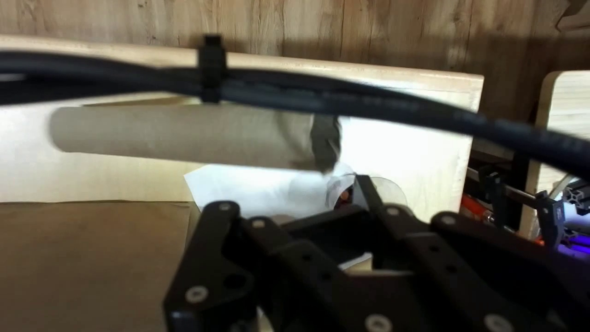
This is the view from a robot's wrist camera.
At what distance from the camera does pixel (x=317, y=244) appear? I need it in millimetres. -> 120
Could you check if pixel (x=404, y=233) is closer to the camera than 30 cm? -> Yes
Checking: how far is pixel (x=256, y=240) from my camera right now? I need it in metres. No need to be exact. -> 0.11
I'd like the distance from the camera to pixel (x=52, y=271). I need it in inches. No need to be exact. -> 10
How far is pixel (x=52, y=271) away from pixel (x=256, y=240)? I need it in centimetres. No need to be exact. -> 24
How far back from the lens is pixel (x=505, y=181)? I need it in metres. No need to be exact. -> 0.52
